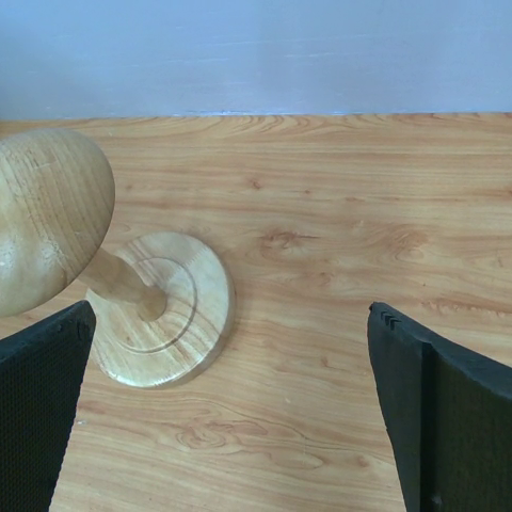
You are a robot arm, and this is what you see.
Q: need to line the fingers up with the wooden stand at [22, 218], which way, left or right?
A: left
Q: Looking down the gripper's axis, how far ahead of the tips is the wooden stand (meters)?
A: approximately 0.089m
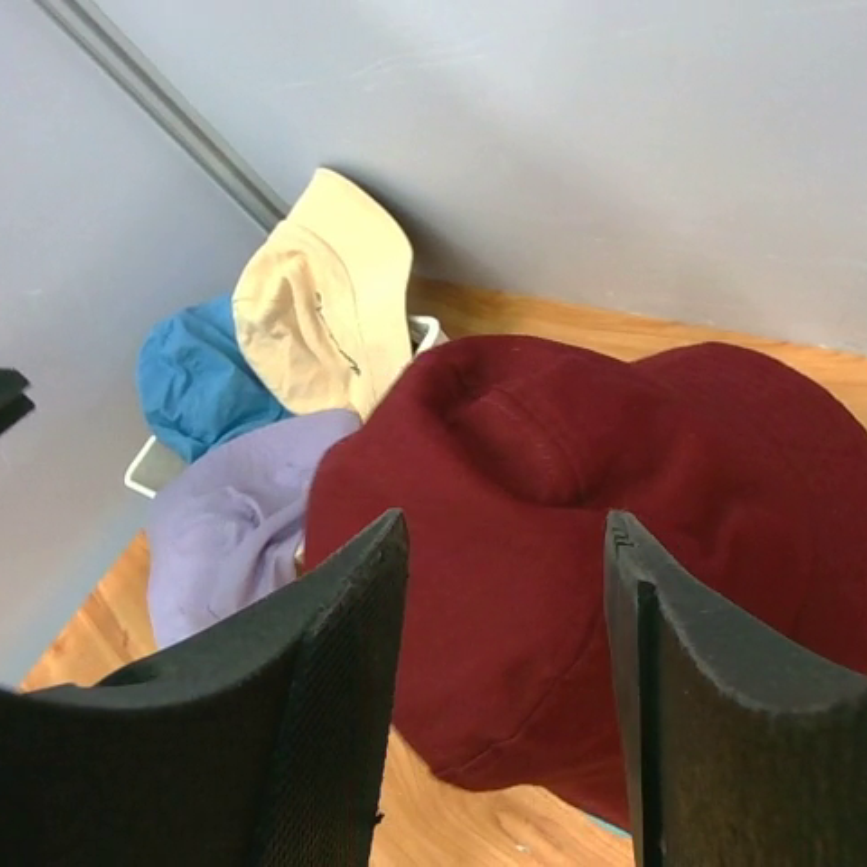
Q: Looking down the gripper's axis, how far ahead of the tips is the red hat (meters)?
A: approximately 0.074m
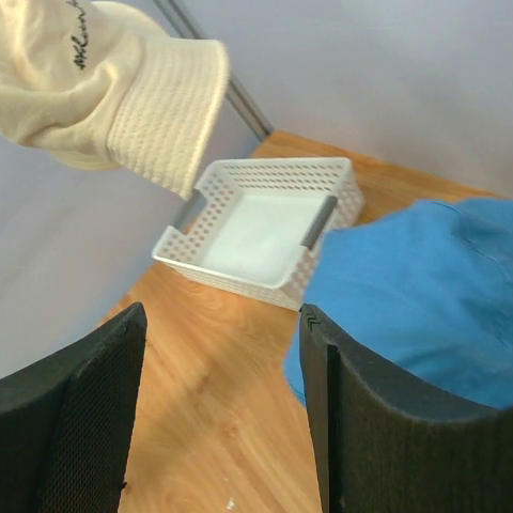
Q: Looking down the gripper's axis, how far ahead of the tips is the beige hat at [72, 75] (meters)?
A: approximately 0.187m
